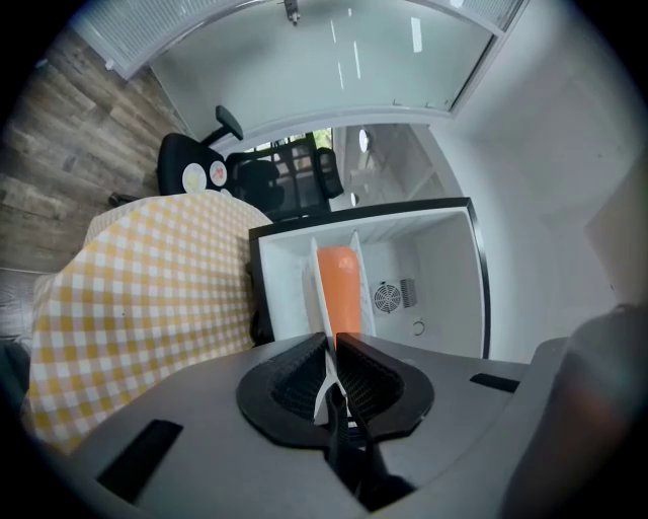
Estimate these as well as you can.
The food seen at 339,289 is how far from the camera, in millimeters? 127 mm.
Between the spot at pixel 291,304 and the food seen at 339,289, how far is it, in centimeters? 24.3 cm.
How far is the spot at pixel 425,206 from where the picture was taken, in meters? 0.246 m.
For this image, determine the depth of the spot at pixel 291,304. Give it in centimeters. 33.6 cm.
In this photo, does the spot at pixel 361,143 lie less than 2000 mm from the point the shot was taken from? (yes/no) No.
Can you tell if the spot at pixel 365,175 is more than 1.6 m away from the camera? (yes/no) Yes.
